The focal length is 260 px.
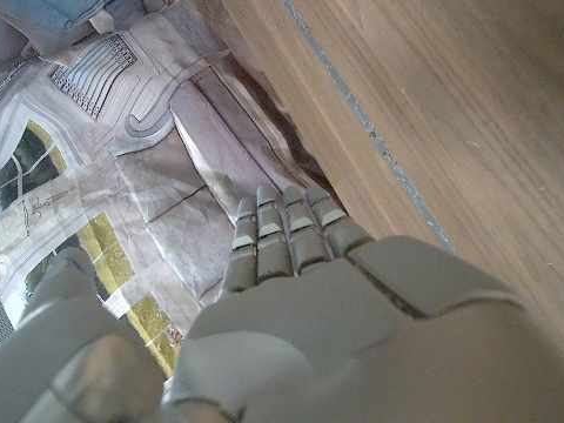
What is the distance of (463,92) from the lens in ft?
0.57

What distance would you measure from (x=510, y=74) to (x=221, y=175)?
19.12 inches

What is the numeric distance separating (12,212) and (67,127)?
22.2 centimetres

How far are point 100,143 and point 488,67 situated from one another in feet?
2.31

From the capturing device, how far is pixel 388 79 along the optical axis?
0.755 ft

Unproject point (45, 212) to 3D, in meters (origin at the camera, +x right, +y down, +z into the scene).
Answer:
(-0.519, 0.001, 0.518)

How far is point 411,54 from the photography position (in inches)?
7.69

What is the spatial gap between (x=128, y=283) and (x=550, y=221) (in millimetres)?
556

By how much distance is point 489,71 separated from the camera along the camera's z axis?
0.508ft

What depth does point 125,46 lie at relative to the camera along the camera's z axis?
55.3 cm

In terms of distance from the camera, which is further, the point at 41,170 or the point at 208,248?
the point at 41,170

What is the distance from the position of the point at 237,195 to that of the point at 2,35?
2.436 ft

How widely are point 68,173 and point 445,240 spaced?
746mm

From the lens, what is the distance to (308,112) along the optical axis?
0.46m

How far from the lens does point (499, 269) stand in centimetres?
22.9

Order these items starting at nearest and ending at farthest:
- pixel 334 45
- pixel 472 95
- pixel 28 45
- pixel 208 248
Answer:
pixel 472 95 < pixel 334 45 < pixel 208 248 < pixel 28 45

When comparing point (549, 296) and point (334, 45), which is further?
point (334, 45)

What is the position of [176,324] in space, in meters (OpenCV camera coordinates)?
(-0.209, 0.207, 0.495)

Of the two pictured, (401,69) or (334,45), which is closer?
(401,69)

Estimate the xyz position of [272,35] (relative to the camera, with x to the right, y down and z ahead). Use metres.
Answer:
(-0.018, -0.257, 0.426)

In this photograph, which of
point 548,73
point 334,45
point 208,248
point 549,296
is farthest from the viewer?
point 208,248

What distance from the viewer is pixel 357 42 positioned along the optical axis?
0.795 feet

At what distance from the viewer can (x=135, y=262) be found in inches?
19.00
